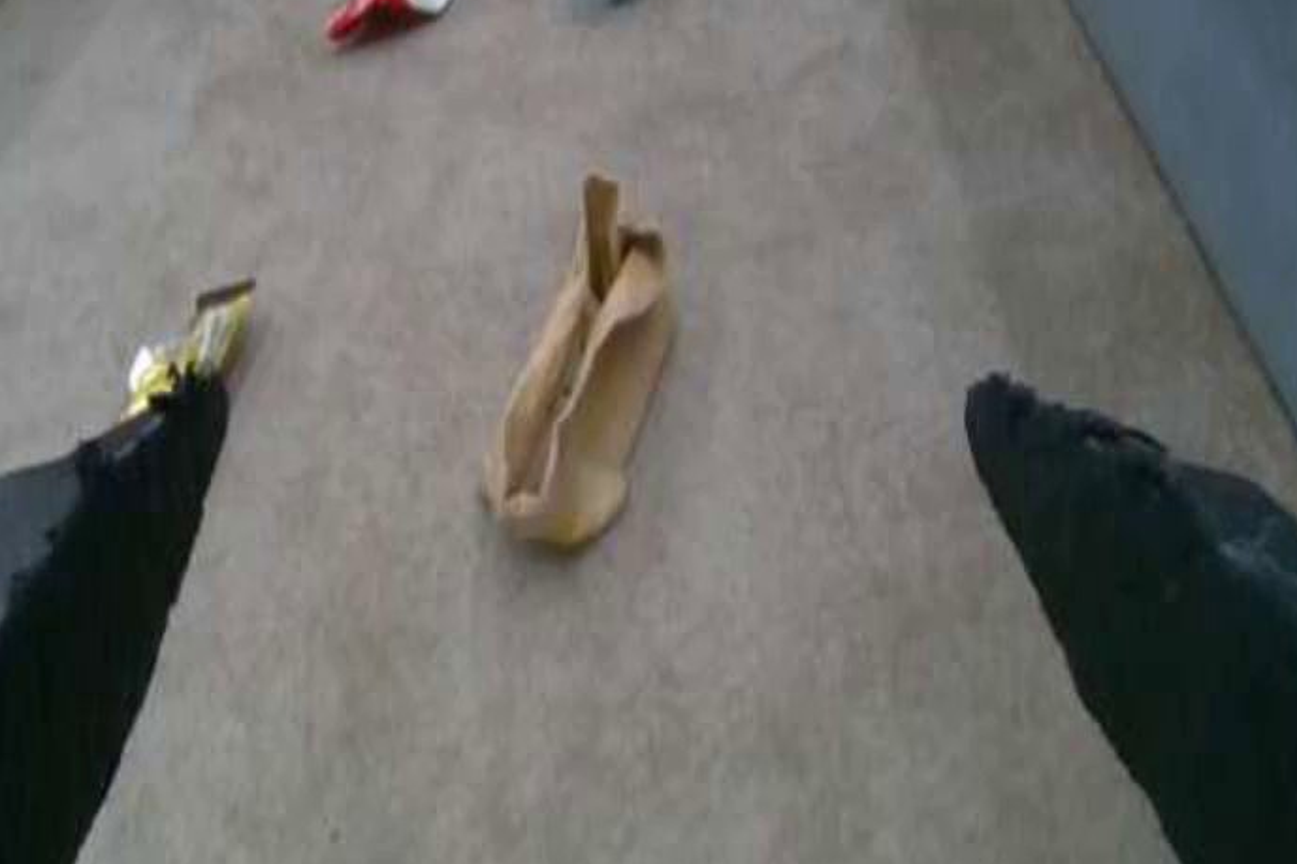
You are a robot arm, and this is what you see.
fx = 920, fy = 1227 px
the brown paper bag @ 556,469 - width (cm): 7.0
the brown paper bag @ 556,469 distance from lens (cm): 43.1
